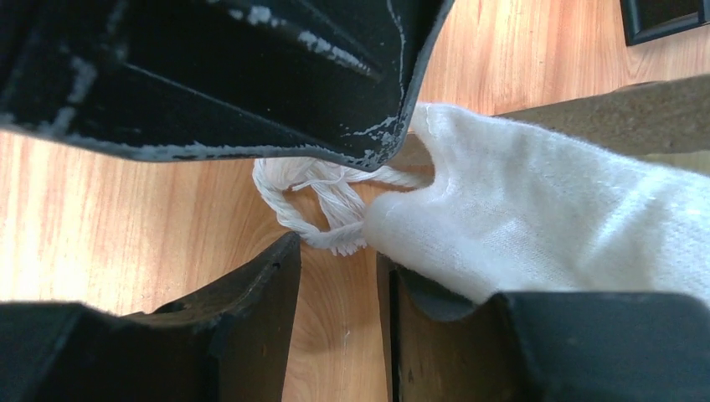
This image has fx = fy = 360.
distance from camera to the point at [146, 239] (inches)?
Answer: It's roughly 5.2 in from the lens.
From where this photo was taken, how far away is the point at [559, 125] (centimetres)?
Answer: 7.6 cm or so.
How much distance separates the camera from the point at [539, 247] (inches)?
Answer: Roughly 3.1 in from the viewpoint.
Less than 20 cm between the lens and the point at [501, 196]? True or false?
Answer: True
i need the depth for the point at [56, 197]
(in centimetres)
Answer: Its depth is about 12.1 cm.
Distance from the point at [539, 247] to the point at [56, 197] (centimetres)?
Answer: Roughly 14.8 cm in a straight line.
